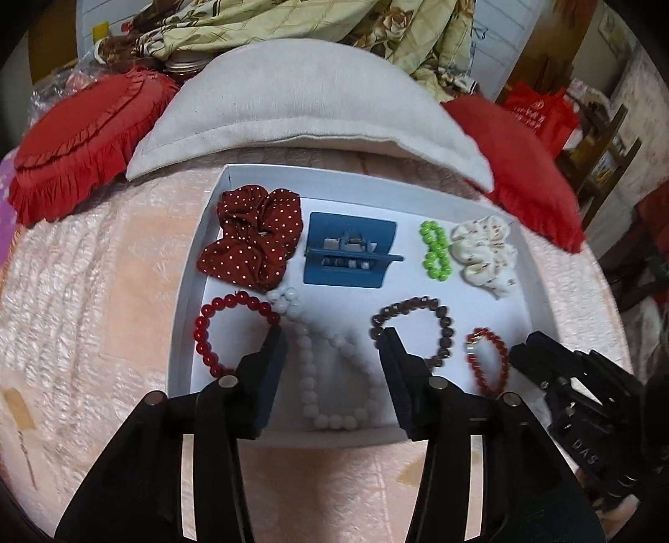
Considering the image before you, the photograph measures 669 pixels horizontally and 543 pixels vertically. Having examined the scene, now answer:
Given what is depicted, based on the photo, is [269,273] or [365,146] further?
[365,146]

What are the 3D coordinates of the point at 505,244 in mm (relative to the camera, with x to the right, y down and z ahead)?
(188, -31, 232)

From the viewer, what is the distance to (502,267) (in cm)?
21.1

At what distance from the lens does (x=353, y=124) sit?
0.214 m

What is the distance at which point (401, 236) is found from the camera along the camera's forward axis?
240 millimetres

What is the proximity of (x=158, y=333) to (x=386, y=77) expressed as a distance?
0.335 metres

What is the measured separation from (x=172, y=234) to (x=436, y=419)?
0.742 feet

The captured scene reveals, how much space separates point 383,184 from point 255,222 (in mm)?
127

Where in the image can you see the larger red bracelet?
(228,330)

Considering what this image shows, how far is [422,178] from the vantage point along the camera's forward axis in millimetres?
302

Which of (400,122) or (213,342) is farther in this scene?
(400,122)

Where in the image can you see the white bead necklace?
(334, 376)

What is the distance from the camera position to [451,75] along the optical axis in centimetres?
61.7

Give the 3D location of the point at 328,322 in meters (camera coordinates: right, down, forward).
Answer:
(-0.002, 0.035, 0.184)

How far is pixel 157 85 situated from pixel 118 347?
0.330m

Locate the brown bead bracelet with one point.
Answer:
(418,330)

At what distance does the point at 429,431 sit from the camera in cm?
6.0

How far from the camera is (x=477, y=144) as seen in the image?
1.098 ft

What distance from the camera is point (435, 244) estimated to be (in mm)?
231

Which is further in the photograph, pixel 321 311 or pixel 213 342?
pixel 321 311
